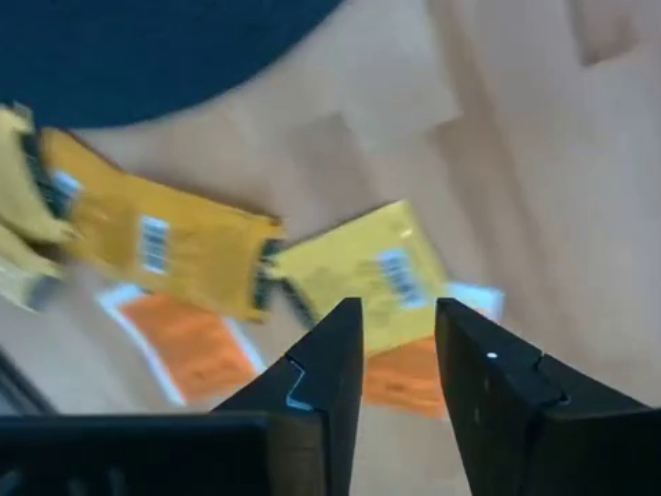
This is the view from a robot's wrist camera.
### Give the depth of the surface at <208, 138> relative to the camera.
~7.8 in

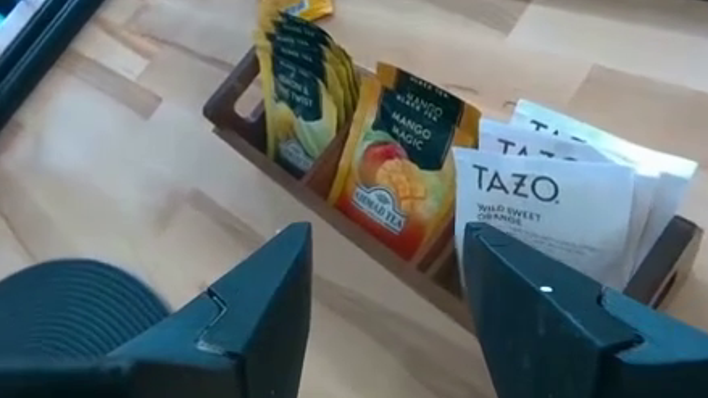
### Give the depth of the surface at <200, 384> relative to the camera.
~1.8 in

